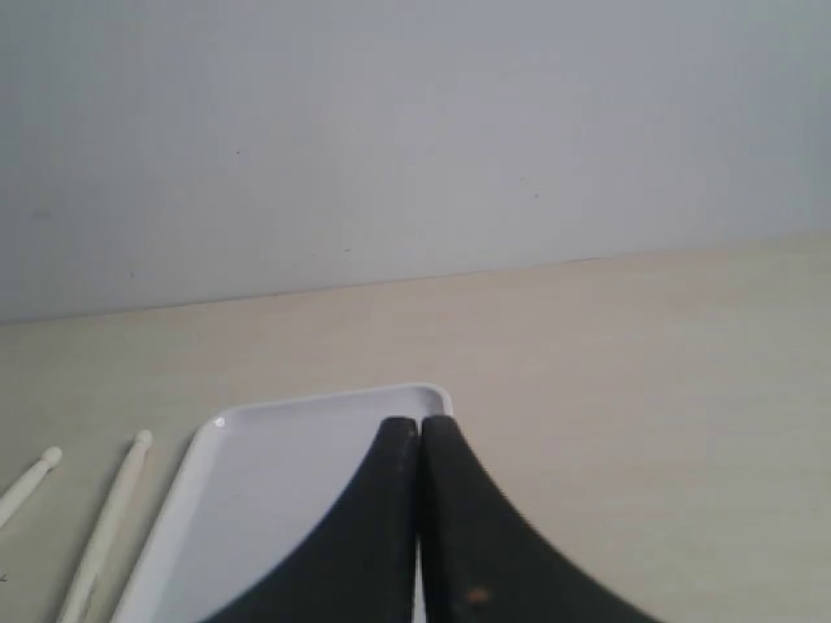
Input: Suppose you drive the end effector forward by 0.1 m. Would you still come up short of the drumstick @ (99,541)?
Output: yes
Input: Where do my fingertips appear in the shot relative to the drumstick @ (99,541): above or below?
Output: In the shot, the fingertips are above the drumstick @ (99,541).
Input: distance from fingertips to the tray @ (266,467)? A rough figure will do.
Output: The gap is 0.36 m.
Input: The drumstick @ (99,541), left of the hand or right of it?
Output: I'm going with left.
